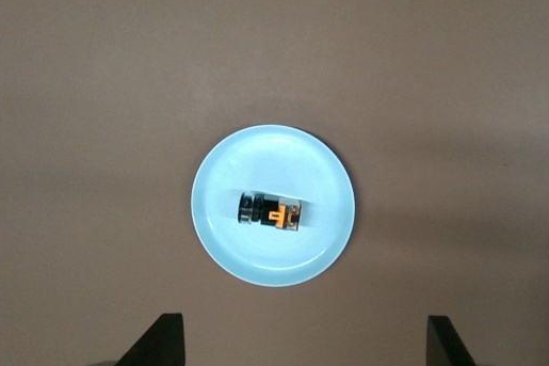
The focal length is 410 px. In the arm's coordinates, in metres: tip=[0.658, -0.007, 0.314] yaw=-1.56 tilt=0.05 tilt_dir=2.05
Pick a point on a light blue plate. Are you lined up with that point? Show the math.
Light blue plate: pixel (277, 160)
Where the gripper would land: (336, 205)
Offset right in the image ≈ -0.065 m
Offset up in the image ≈ 0.053 m
Image right, in the arm's axes = (cos(yaw), sin(yaw)) = (cos(-1.56), sin(-1.56)) = (0.011, -1.000)
Image up, in the arm's axes = (-sin(yaw), cos(yaw)) = (1.000, 0.011)
Move = offset right × image right + offset up × image up = -0.065 × (0.011, -1.000) + 0.053 × (1.000, 0.011) = (0.052, 0.066) m
Goal = tip + move = (0.658, -0.007) + (0.052, 0.066) = (0.710, 0.059) m
Length of the move = √(0.052² + 0.066²) = 0.084 m
Lined up (within 0.02 m)? 0.084 ≥ 0.02, so no
